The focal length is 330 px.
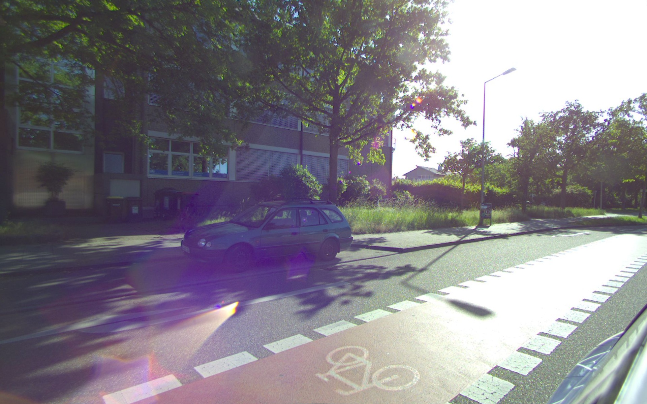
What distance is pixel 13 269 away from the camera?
6031mm

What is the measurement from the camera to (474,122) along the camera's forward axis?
15898 mm

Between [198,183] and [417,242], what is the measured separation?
13.5 m

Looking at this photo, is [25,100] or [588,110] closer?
[25,100]

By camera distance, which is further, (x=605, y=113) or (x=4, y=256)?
(x=605, y=113)

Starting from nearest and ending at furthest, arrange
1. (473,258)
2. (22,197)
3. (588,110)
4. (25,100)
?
(473,258) → (25,100) → (22,197) → (588,110)

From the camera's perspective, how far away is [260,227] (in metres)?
7.11

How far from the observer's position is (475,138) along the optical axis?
23012 millimetres

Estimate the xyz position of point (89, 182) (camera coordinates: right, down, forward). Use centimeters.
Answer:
(-1105, -72, 1607)

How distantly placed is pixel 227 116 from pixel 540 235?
49.2 feet

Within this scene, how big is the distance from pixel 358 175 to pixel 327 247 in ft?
56.7

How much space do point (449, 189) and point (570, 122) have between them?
68.0 ft

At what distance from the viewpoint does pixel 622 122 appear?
2808 cm

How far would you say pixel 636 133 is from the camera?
2819 centimetres

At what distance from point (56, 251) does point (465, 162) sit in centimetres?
2205

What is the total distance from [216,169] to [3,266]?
55.1ft

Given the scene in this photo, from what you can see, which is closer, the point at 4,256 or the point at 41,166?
the point at 4,256

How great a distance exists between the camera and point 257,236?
7.02 metres

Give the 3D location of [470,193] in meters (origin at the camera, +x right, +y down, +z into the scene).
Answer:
(12.63, -0.38, 27.98)

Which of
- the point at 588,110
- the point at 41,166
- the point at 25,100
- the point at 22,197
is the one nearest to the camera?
the point at 25,100

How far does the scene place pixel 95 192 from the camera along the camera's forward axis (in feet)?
51.6

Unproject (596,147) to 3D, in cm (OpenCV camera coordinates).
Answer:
(2670, -469, 3224)

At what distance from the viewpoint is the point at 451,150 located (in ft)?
77.5
